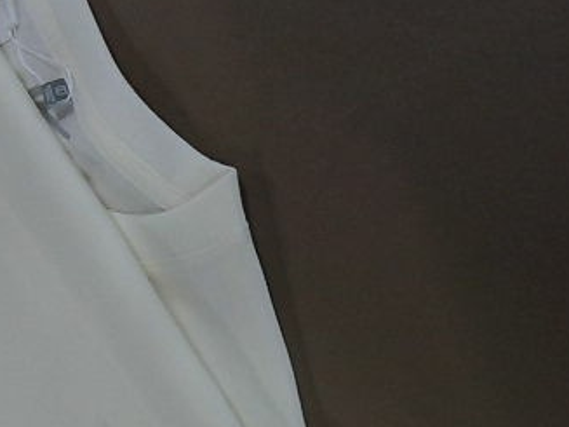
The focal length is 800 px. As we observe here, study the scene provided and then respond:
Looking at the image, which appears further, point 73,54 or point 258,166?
point 73,54

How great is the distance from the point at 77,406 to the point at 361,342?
0.130 metres

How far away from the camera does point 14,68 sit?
369 millimetres

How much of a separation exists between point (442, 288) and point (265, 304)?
2.84 inches

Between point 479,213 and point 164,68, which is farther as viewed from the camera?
point 164,68

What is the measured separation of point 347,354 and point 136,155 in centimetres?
12.3

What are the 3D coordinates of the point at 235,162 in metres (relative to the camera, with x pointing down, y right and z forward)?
(-0.021, -0.020, 0.330)

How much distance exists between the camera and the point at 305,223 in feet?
1.039

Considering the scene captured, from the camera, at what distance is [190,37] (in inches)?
13.35

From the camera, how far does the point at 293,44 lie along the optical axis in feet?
1.048

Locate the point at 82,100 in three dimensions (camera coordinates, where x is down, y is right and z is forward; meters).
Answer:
(-0.049, -0.088, 0.357)

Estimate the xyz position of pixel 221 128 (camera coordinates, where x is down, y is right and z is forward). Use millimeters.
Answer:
(-35, -26, 332)

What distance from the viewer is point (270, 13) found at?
1.063ft

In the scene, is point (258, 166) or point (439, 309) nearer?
point (439, 309)

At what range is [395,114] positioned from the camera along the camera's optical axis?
11.89 inches

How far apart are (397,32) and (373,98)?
0.027 metres

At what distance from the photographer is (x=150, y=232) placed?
34.4 cm

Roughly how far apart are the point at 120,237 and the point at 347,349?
107 millimetres

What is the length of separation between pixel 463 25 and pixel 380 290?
104mm

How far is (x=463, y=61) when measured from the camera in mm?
292

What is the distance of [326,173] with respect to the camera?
1.028 feet

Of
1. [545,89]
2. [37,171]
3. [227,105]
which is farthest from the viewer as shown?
[37,171]

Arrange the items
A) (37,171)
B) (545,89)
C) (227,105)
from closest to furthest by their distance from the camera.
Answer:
(545,89) → (227,105) → (37,171)
